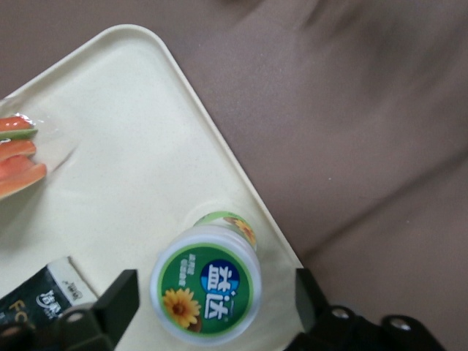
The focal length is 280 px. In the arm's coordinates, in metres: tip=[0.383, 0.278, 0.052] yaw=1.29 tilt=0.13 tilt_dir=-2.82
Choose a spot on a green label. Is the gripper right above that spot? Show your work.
Green label: pixel (205, 283)
Going straight down, the gripper lands at: (219, 272)
Error right in the picture ≈ -0.003 m
Error up in the picture ≈ 0.003 m
Picture right, in the arm's axes = (cos(yaw), sin(yaw)) = (cos(1.29), sin(1.29)) = (0.277, 0.961)
Picture up, in the arm's axes = (-sin(yaw), cos(yaw)) = (-0.961, 0.277)
Move = error right · picture right + error up · picture up = -0.003 · (0.277, 0.961) + 0.003 · (-0.961, 0.277) = (-0.004, -0.002) m
Target = tip + move = (0.383, 0.278) + (-0.004, -0.002) = (0.379, 0.276) m
Length of the move = √((-0.004)² + (-0.002)²) = 0.004 m
Lined up (within 0.02 m)? 0.004 < 0.02, so yes
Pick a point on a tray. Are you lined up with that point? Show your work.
Tray: pixel (135, 153)
Going straight down, the gripper lands at: (219, 272)
Error right in the picture ≈ -0.072 m
Error up in the picture ≈ 0.070 m
Picture right, in the arm's axes = (cos(yaw), sin(yaw)) = (cos(1.29), sin(1.29)) = (0.277, 0.961)
Picture up, in the arm's axes = (-sin(yaw), cos(yaw)) = (-0.961, 0.277)
Move = error right · picture right + error up · picture up = -0.072 · (0.277, 0.961) + 0.070 · (-0.961, 0.277) = (-0.087, -0.050) m
Target = tip + move = (0.383, 0.278) + (-0.087, -0.050) = (0.296, 0.228) m
Length of the move = √((-0.087)² + (-0.050)²) = 0.100 m
Lined up (within 0.02 m)? 0.100 ≥ 0.02, so no
